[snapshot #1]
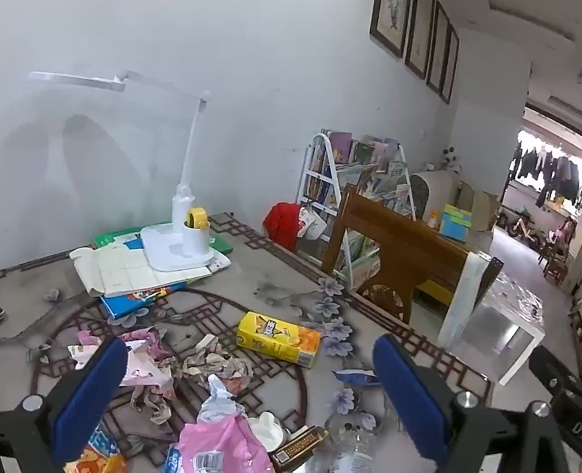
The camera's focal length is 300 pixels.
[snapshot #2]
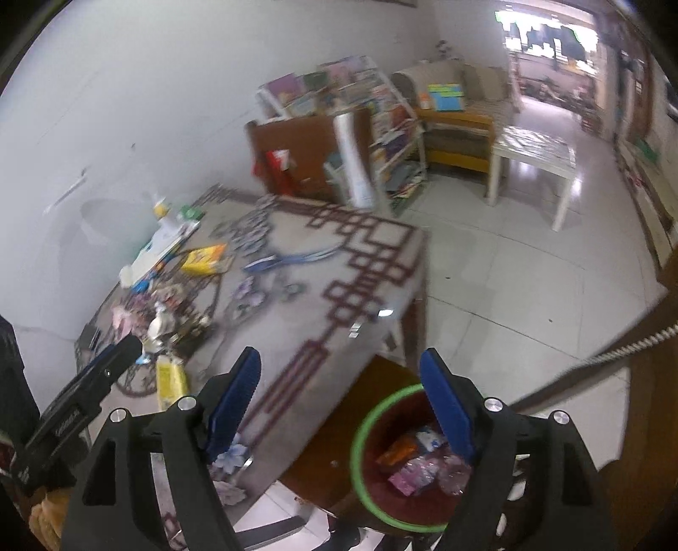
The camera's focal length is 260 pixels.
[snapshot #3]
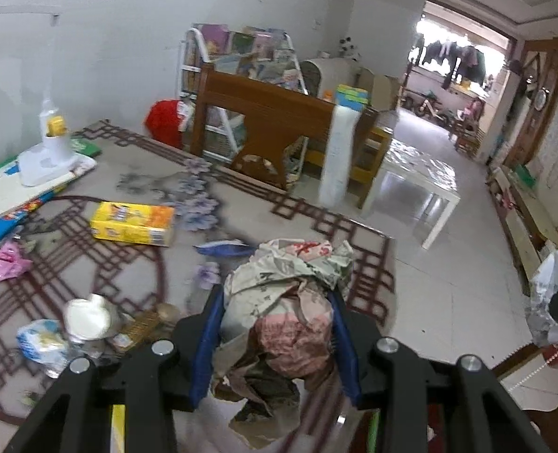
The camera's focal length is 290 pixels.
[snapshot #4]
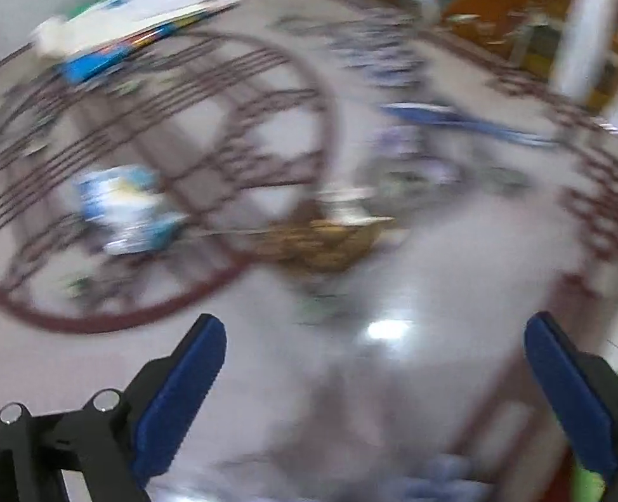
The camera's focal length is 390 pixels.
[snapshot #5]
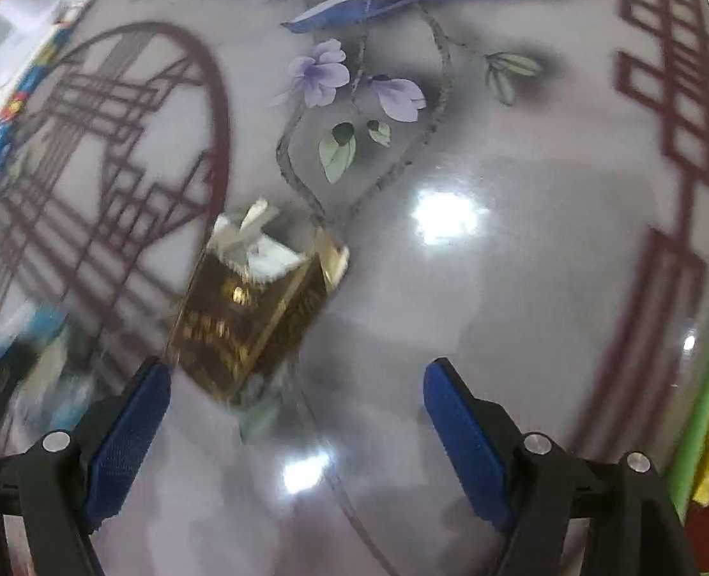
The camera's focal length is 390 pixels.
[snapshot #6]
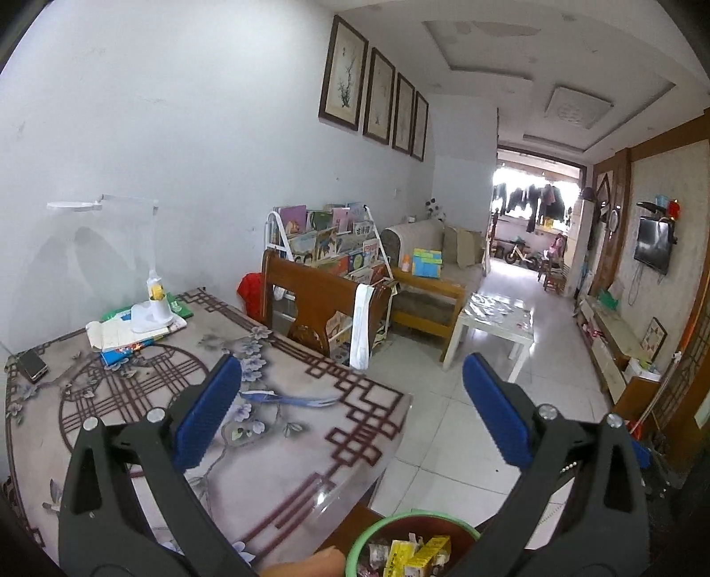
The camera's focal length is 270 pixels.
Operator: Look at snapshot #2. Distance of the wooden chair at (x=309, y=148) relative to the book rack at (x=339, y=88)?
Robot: It's about 0.909 m.
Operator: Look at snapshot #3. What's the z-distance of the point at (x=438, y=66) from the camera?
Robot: 4.239 m or so.
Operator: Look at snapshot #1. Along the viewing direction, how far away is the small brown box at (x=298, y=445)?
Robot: 0.289 m or so.
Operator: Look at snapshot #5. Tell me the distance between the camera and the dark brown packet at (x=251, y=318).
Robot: About 0.157 m from the camera.
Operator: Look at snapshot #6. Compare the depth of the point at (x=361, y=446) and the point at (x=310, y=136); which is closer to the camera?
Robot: The point at (x=361, y=446), it seems.
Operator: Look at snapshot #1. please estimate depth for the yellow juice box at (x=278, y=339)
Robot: That's 0.465 m.
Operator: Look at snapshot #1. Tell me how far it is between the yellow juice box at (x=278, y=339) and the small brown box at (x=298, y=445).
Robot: I'd say 0.194 m.
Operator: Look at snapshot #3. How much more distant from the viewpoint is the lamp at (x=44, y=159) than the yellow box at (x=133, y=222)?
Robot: The lamp at (x=44, y=159) sits 0.065 m further back.
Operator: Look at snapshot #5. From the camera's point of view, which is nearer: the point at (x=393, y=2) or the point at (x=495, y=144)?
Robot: It looks like the point at (x=495, y=144) is nearer.
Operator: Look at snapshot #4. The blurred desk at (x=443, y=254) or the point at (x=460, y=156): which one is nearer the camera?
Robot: Closer: the blurred desk at (x=443, y=254)
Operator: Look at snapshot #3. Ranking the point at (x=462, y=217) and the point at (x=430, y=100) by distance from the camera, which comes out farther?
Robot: It would be the point at (x=430, y=100).
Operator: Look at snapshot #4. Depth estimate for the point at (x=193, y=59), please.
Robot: Looks like 0.435 m.
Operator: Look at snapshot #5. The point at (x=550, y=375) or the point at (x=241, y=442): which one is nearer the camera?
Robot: Should be the point at (x=550, y=375).
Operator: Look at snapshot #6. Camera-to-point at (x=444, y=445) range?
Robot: 1.173 m.
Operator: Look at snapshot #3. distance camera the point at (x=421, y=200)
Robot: The camera is 2.289 m from the point at (x=421, y=200).
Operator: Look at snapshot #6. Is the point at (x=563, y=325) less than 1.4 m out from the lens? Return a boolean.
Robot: false
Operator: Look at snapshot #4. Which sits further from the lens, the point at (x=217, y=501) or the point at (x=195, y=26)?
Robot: Farther: the point at (x=195, y=26)
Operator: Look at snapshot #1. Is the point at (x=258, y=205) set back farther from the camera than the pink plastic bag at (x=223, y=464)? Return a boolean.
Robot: true
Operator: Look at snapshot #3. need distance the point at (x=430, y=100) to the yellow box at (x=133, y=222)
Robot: ~5.834 m
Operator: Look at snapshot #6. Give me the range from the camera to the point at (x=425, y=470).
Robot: 1.031 m.
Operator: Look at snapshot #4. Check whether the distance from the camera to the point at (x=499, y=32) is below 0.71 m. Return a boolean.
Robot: true
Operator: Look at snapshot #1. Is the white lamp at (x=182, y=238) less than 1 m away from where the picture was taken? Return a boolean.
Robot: true
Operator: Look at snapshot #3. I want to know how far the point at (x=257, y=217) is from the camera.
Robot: Around 0.519 m.
